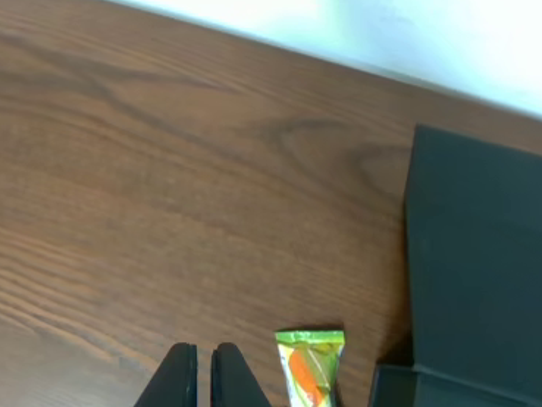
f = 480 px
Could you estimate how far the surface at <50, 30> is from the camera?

Roughly 49.0 centimeters.

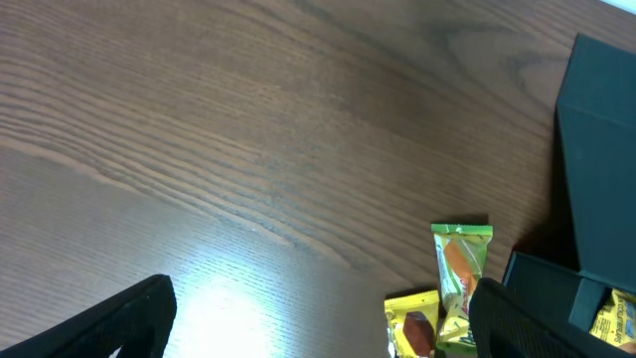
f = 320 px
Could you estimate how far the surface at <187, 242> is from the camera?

Roughly 31.6 centimeters.

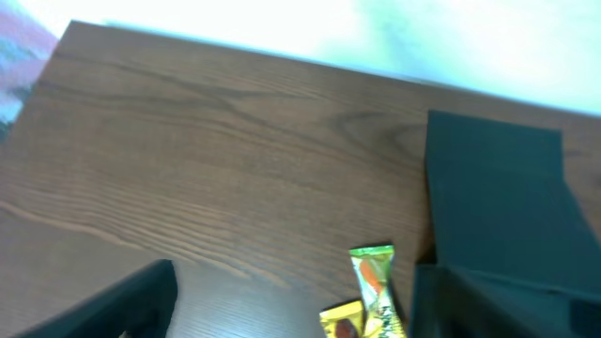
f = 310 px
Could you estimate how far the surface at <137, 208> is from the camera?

Roughly 45.3 centimeters.

